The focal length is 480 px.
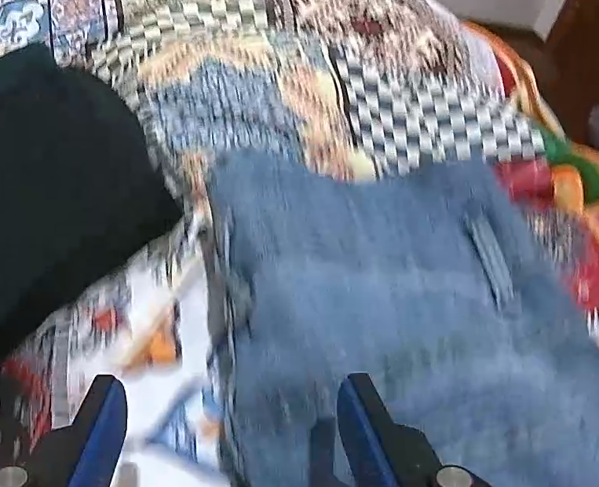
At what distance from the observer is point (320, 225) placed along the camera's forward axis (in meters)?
0.20

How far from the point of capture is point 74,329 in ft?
0.73

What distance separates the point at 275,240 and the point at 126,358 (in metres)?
0.09

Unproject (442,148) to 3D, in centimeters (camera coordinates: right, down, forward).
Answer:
(14.9, -9.7, 47.7)

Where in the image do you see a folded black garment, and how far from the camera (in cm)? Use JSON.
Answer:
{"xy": [3, 222], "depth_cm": 26.6}

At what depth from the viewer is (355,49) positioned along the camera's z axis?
1.614 feet

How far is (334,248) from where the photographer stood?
19.1cm

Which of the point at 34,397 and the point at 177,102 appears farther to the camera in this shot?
the point at 177,102

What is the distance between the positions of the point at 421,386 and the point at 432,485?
0.08 metres

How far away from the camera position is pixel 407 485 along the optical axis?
7.7cm

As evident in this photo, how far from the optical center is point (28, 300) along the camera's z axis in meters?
0.24

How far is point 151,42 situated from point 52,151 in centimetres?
18.1

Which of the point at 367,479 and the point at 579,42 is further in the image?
the point at 579,42

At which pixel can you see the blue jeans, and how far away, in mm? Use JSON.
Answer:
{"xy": [396, 324], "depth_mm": 172}

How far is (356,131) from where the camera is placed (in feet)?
1.34

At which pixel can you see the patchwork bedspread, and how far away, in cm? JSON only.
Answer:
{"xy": [253, 18], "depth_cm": 47.6}

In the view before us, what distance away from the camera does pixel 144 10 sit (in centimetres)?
46.3

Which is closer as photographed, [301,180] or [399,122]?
[301,180]

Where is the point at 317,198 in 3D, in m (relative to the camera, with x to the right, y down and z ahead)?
(0.008, -0.020, 0.211)

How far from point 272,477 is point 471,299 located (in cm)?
11.5
